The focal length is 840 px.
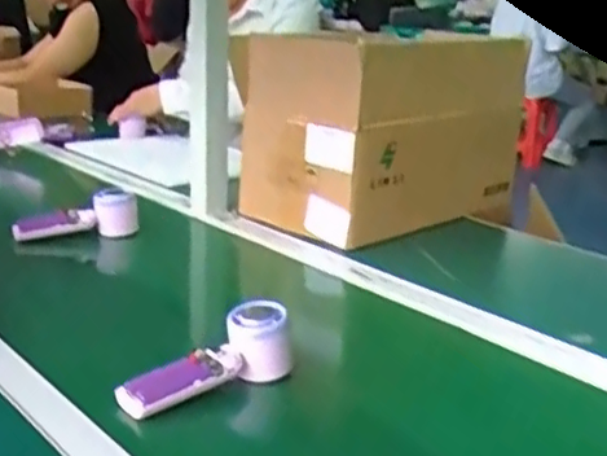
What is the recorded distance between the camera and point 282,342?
74.3 centimetres

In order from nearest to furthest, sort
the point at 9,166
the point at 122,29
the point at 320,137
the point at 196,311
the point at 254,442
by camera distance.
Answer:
the point at 254,442 < the point at 320,137 < the point at 196,311 < the point at 9,166 < the point at 122,29

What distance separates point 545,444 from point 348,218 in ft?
1.181

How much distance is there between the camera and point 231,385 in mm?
734

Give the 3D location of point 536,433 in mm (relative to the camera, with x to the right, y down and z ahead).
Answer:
(250, 220, 916)

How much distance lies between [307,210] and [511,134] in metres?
0.379

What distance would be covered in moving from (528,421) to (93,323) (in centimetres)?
63.7

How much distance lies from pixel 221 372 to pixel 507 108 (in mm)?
734

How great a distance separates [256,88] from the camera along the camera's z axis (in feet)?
3.855

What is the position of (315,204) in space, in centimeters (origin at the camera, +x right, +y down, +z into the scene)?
(1.5, -3.2, 112.3)

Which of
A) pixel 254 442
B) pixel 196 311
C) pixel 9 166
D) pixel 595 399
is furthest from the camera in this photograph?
pixel 9 166

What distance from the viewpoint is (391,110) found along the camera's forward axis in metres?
1.079

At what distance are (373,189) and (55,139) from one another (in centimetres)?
81.8

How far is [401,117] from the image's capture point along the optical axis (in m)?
1.095

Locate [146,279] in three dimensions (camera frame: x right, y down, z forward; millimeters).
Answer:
(-231, 75, 1234)

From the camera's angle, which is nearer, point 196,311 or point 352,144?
point 352,144

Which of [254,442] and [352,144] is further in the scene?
[352,144]

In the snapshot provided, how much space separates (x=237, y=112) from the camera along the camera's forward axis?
1.192m

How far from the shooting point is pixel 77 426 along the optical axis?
100.5 centimetres

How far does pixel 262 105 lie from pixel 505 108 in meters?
0.369

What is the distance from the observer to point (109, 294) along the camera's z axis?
3.968 feet

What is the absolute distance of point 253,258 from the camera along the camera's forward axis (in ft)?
4.096

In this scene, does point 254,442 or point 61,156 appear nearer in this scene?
point 254,442
